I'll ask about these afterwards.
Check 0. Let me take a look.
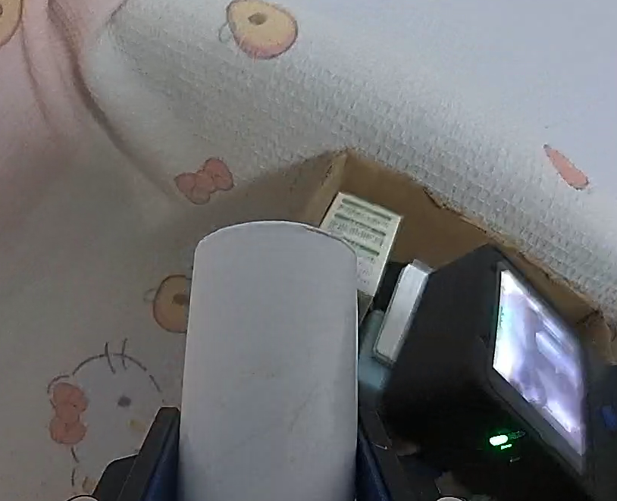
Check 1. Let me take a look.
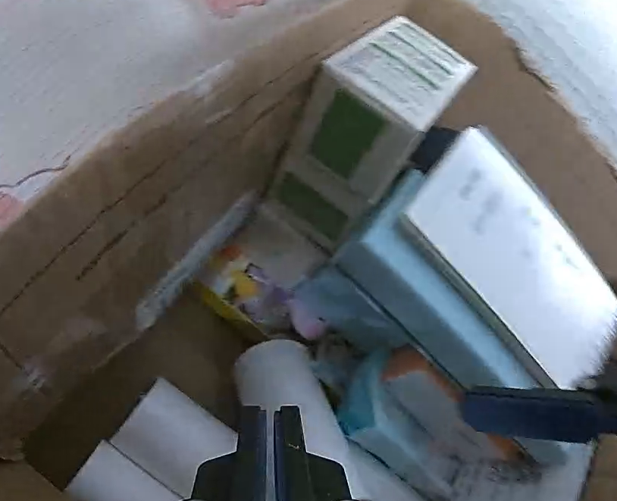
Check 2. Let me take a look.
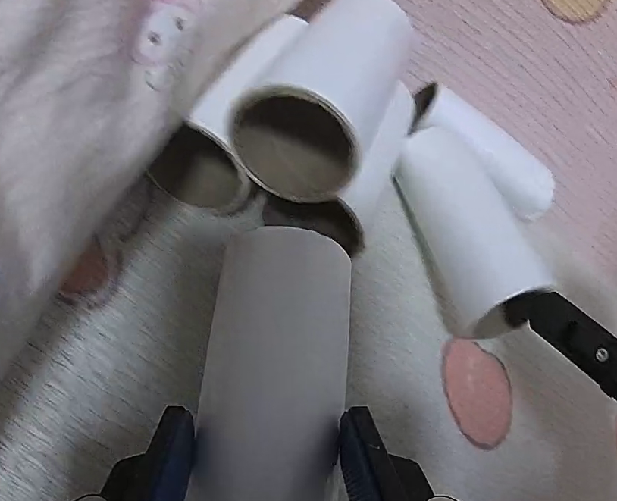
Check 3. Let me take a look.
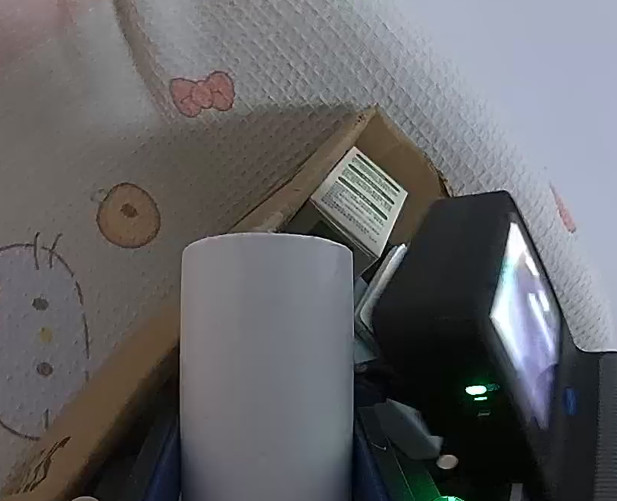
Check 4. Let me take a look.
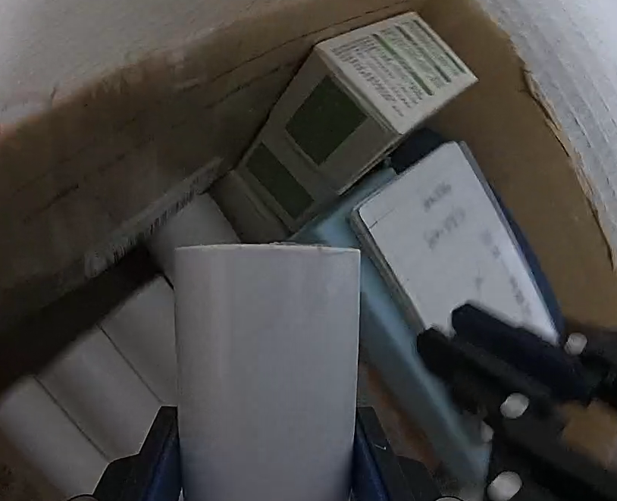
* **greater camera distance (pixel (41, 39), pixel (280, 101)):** pixel (41, 39)
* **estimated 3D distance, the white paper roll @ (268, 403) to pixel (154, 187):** 117 millimeters
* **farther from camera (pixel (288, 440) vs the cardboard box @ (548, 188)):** the cardboard box @ (548, 188)
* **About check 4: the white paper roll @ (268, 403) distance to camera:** 92 millimeters
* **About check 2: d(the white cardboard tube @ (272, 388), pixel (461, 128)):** 194 millimeters
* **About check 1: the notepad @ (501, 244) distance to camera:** 203 millimeters
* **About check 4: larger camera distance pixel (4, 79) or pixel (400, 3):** pixel (4, 79)
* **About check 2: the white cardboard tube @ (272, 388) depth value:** 112 millimeters
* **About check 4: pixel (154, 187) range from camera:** 178 millimeters
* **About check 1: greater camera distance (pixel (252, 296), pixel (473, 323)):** pixel (252, 296)
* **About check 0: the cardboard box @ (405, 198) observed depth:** 315 millimeters
